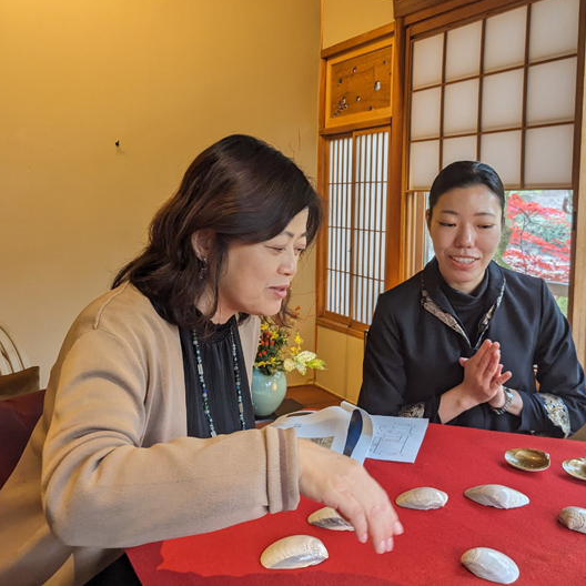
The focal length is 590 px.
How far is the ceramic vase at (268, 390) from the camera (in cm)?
300.6
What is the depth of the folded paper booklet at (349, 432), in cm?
126.2
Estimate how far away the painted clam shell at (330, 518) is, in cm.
96.5
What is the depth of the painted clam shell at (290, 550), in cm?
87.0
